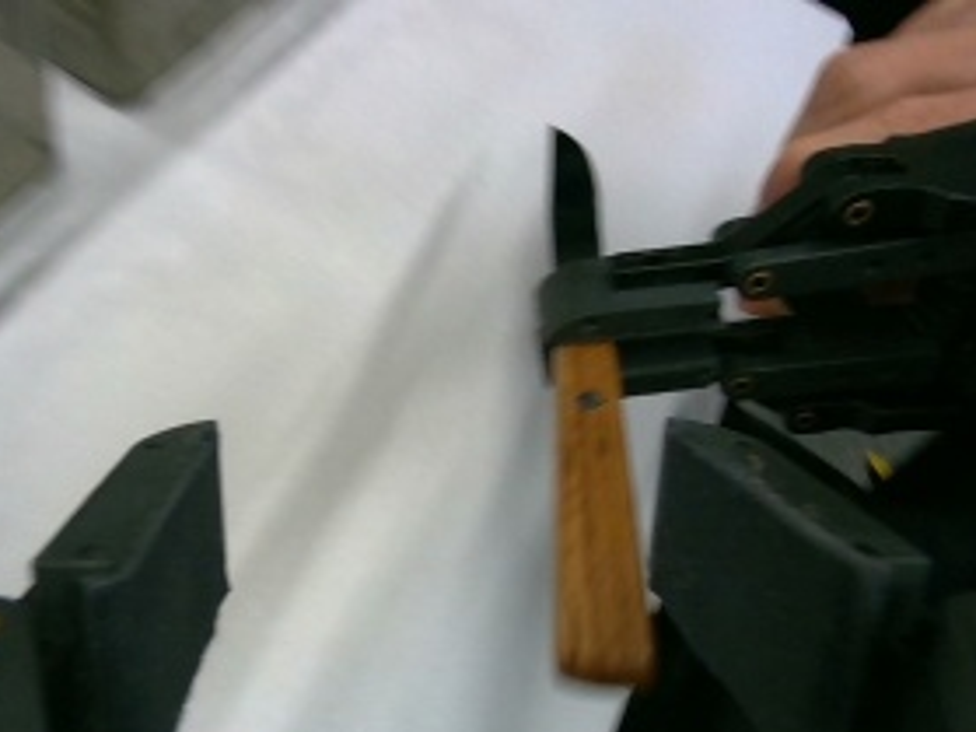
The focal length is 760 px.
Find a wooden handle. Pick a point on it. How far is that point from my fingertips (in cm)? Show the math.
Where the fingertips would meet: pixel (445, 471), depth ≈ 11.4 cm
Wooden handle: pixel (606, 635), depth ≈ 13.5 cm
Ahead = object depth − fingertip depth = 13.5 − 11.4 = 2.1 cm
Right of the fingertips ≈ 3.1 cm
Down from the fingertips ≈ 3.1 cm
Straight-line distance = √(ahead² + right² + down²) = √(2.1² + 3.1² + 3.1²) = 4.9 cm
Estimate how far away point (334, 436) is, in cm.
23.9
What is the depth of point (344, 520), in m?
0.228
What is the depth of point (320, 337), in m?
0.253
